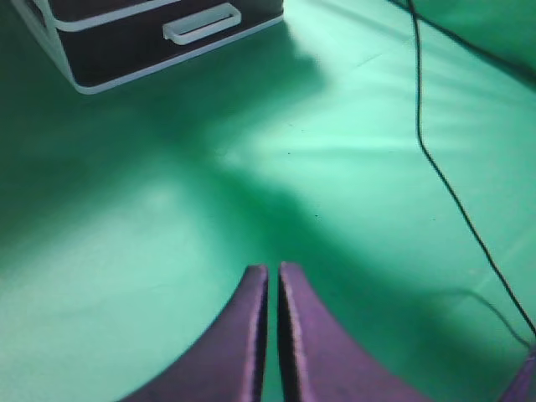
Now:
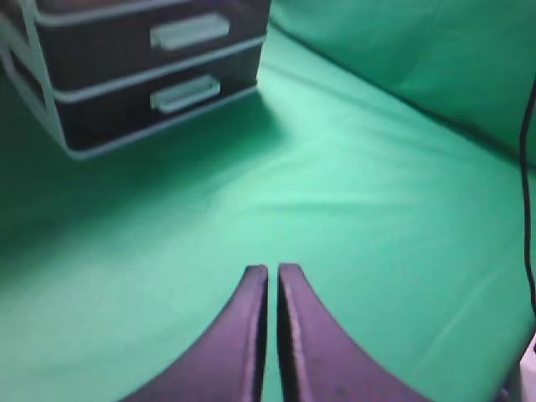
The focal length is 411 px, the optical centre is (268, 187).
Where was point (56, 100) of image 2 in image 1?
[58, 29]
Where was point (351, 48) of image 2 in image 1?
out of view
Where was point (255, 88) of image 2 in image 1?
[282, 17]
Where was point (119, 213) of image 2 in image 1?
[131, 157]
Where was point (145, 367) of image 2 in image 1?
[158, 322]
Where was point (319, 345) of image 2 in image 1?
on the gripper
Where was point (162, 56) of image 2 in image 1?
out of view
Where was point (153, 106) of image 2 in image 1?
[167, 37]
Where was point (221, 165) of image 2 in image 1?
[242, 106]
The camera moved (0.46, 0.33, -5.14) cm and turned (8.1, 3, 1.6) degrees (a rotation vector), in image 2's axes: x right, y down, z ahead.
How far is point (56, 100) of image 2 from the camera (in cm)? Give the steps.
In image 1: (58, 29)
Lens distortion: small
With the camera's turn undone = (58, 29) rotated by (-8.1, -3, -1.6) degrees = (36, 95)
Shift in x = 36 − 56 = -20 px
Pixels from centre = 36 − 268 = -232 px
Depth = (focal length × move right − pixels from centre × move ahead) / shift = (411 × 0.46 − (-232) × (-5.14)) / (-20) = (189.06 − 1192.48) / (-20) = -1003.42 / (-20) = 50.2 cm
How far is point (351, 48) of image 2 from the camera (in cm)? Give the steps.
In image 1: out of view, so can't triangulate
Estimated depth ≈ 80.5 cm
